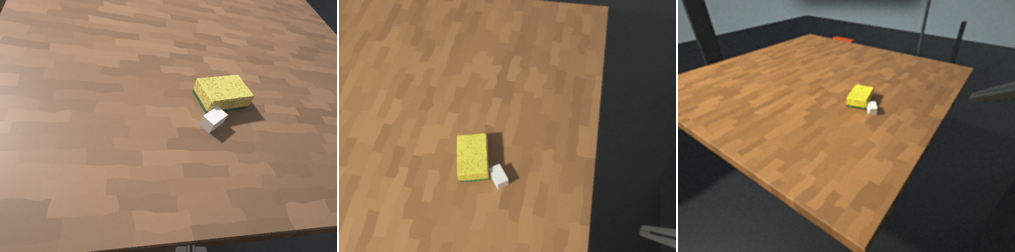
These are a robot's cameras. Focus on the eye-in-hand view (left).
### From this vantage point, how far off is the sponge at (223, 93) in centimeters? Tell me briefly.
It's 44.2cm away.

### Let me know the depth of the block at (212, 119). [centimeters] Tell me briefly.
The depth is 41.3cm.

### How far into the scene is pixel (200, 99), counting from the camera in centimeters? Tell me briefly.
The depth is 45.2cm.

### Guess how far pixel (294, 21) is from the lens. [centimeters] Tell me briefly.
The camera is 79.5cm from pixel (294, 21).

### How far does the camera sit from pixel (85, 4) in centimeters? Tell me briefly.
Depth: 57.2cm.

